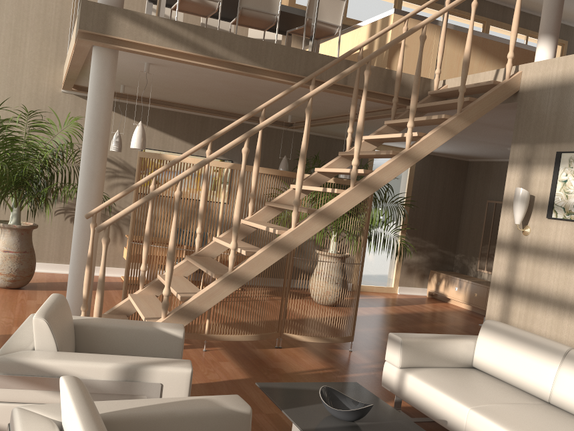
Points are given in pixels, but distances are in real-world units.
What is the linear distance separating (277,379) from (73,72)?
3803 millimetres

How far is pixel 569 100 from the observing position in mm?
4318

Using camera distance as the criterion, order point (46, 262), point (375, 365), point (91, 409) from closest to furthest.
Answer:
point (91, 409), point (375, 365), point (46, 262)

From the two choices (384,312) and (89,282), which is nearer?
(89,282)

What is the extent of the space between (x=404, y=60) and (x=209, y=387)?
4356 millimetres

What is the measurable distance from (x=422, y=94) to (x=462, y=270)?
5198 mm

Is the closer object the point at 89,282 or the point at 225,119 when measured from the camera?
the point at 89,282

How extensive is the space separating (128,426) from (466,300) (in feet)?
25.5

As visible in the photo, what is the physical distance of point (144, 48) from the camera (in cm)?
471

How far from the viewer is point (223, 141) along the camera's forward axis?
856cm

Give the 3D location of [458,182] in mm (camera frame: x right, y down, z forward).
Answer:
(2946, -559, 10225)

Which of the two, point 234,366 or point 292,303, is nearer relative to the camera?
point 234,366

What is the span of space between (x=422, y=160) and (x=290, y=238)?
20.6ft

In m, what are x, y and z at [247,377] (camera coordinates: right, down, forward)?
(-0.31, 1.25, 4.54)

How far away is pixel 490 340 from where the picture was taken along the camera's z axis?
4.12 meters

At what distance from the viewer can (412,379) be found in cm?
385

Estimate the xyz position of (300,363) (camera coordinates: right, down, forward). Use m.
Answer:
(0.11, 1.28, 5.12)

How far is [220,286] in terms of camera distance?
395 centimetres

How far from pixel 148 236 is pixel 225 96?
2831 millimetres

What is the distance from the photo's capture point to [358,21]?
9.20 metres

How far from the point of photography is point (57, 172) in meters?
6.96

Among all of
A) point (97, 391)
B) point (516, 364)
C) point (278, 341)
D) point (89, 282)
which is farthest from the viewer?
point (278, 341)

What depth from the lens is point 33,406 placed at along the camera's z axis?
211cm
